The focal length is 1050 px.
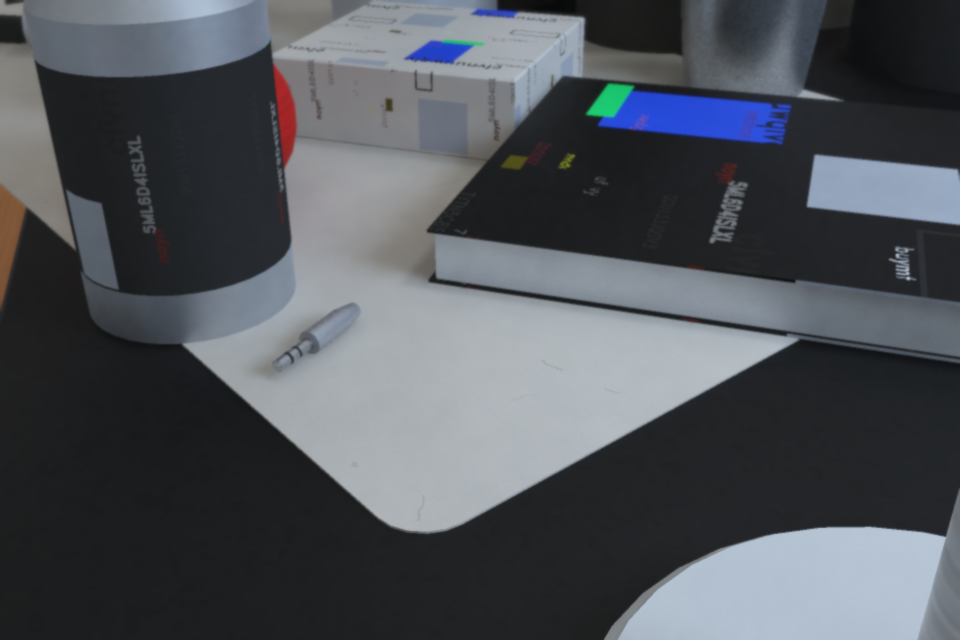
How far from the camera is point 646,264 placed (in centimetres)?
29.4

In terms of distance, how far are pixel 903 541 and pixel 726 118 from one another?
9.00 inches

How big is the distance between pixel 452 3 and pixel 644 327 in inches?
11.17

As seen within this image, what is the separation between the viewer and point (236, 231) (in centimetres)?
28.0

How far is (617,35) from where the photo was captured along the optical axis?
53.6 centimetres

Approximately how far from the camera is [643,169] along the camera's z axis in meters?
0.35

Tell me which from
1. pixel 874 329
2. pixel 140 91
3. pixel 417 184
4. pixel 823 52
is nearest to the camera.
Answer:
pixel 140 91

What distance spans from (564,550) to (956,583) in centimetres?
9.5

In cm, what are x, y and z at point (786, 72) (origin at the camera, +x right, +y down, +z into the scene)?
(13.4, -10.8, 45.8)

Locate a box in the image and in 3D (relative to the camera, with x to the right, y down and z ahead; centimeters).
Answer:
(428,75), at (-1.9, -9.2, 39.6)

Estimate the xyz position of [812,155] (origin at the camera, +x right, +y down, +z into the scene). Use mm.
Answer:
(114, -56, 360)

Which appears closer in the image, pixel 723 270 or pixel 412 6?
pixel 723 270

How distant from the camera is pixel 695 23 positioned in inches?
18.07

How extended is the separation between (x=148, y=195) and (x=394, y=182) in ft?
0.44

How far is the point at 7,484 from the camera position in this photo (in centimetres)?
23.6

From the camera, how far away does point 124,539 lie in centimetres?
22.0

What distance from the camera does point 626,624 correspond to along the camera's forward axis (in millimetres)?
180

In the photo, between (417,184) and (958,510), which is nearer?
(958,510)
